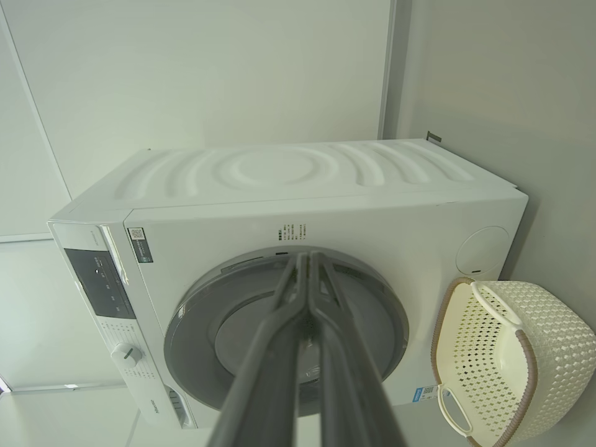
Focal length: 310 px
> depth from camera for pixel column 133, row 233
Roughly 460 mm from the viewpoint.
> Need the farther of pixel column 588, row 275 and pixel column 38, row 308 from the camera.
That's pixel column 38, row 308.
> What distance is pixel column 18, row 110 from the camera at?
Its depth is about 941 mm.
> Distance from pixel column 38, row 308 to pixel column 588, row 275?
Close to 1753 mm.
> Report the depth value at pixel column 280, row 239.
Around 491 mm.
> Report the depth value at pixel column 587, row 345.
I'd estimate 412 mm.
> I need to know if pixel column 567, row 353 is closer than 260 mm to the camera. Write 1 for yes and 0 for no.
0
